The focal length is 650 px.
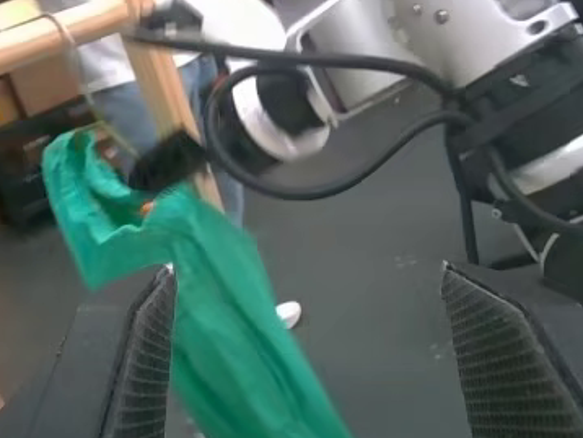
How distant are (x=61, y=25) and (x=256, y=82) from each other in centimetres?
24.9

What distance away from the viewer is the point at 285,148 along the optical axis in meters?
0.331

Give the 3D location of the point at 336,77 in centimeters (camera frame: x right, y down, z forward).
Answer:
(2.1, -6.7, 30.5)

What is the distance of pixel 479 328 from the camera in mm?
94

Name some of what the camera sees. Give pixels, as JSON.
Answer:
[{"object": "teal-green shorts", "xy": [225, 339]}]

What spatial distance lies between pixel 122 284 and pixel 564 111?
0.221 meters

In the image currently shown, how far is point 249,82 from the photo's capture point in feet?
1.058

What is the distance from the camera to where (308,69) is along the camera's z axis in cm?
30.6

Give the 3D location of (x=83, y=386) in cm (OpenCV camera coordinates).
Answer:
(-2.3, 1.8, 6.8)

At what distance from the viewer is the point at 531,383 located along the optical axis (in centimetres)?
7.7

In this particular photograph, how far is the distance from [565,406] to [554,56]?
0.219 metres

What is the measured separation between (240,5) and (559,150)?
0.612 ft

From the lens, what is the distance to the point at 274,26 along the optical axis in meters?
0.355

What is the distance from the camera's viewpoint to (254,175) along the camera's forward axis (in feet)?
1.106

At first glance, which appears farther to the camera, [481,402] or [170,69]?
[170,69]

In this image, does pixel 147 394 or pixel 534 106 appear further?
pixel 534 106

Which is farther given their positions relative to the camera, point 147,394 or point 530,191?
point 530,191

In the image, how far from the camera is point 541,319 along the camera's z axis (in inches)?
3.14
